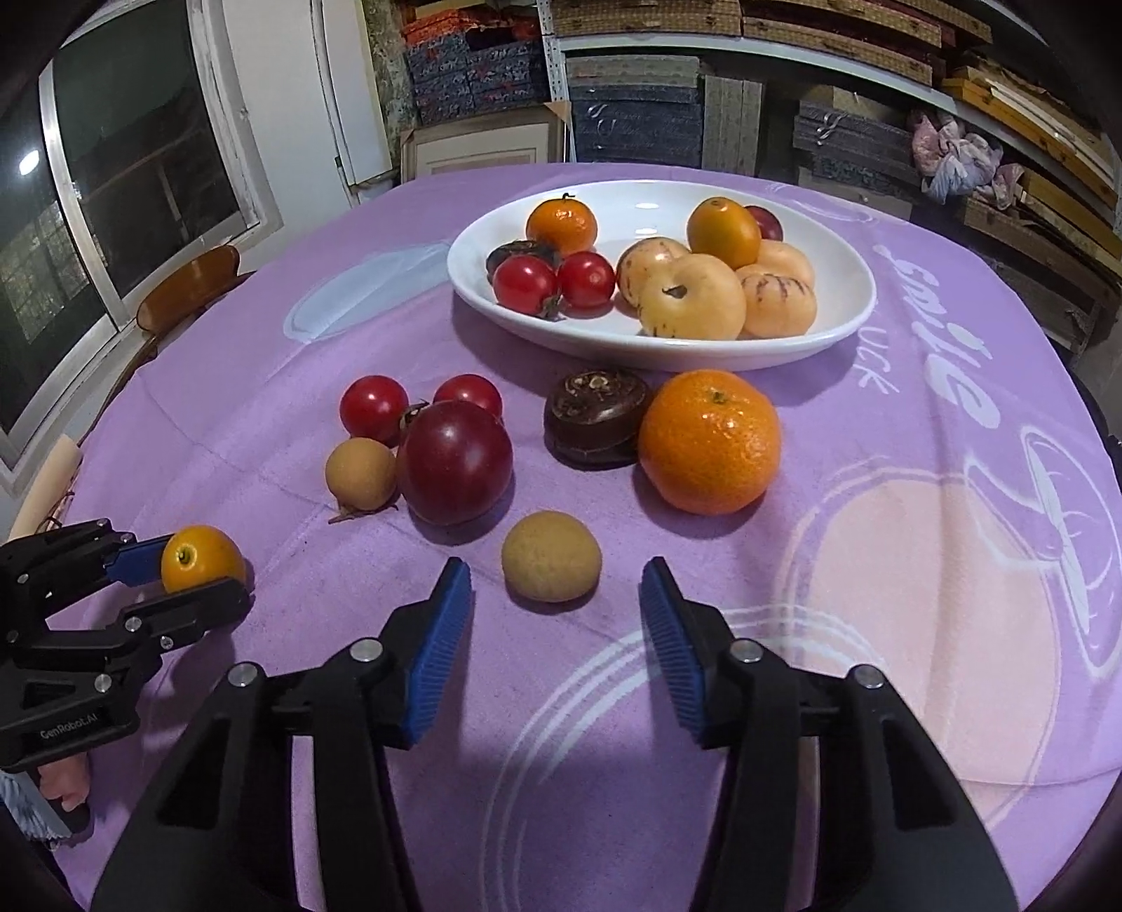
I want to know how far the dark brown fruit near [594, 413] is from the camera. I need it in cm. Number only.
14.8

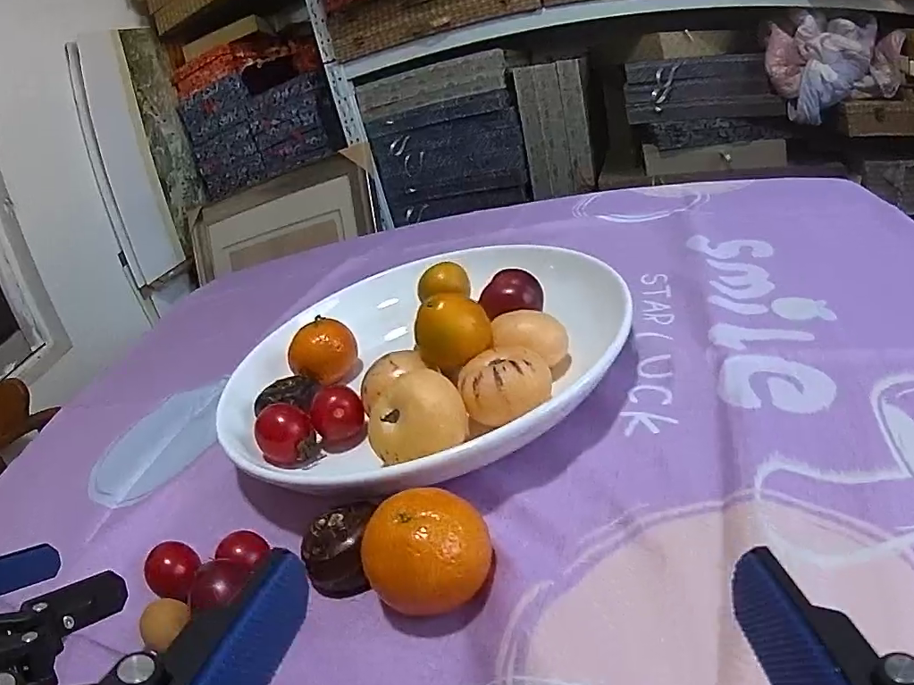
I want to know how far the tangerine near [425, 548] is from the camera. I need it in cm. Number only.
17.8

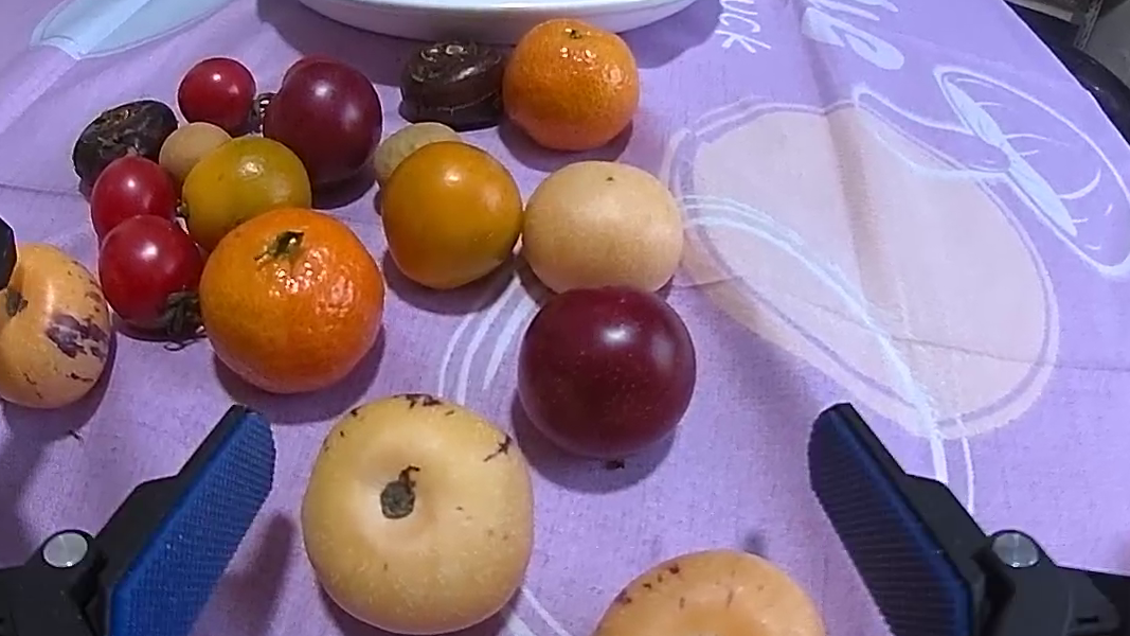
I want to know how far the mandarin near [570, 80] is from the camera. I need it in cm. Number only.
20.6

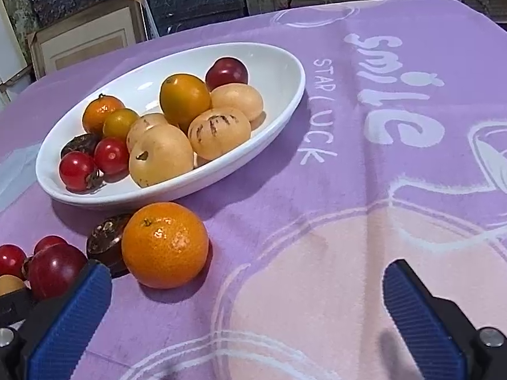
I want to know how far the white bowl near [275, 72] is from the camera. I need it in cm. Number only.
32.0

